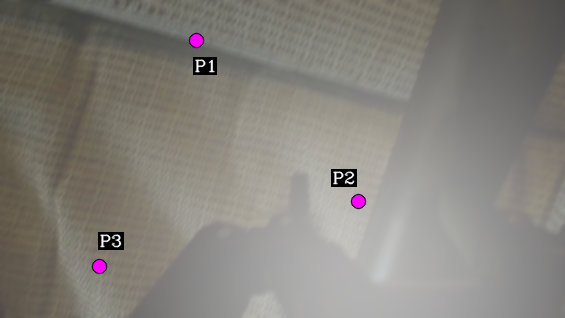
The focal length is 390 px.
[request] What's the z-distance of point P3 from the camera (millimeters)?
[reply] approximately 217 millimeters
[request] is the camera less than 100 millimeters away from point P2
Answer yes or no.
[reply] no
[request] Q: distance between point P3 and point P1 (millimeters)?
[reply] approximately 130 millimeters
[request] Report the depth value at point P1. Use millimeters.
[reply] approximately 194 millimeters
